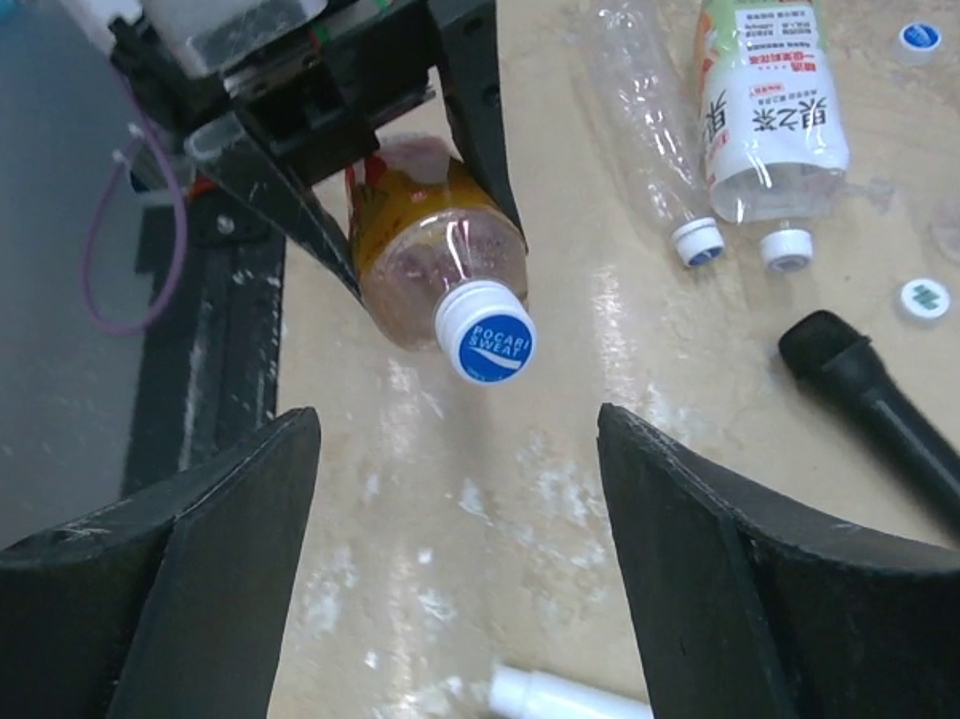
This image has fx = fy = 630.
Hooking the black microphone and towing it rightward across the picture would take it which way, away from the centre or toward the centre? away from the centre
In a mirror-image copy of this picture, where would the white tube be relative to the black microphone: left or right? right
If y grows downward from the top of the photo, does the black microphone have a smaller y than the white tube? yes
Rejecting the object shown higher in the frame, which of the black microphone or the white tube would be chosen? the white tube
